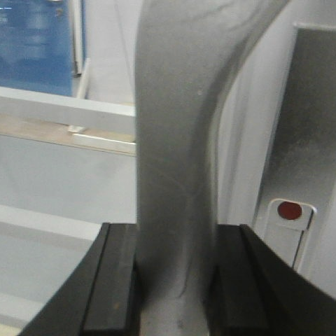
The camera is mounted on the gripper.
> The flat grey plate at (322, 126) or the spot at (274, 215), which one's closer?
flat grey plate at (322, 126)
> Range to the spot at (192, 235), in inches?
3.3
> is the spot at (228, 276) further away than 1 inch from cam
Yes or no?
Yes
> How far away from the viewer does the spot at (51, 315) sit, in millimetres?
70
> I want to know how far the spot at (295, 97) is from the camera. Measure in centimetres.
18.7
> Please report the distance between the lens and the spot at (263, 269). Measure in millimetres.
81
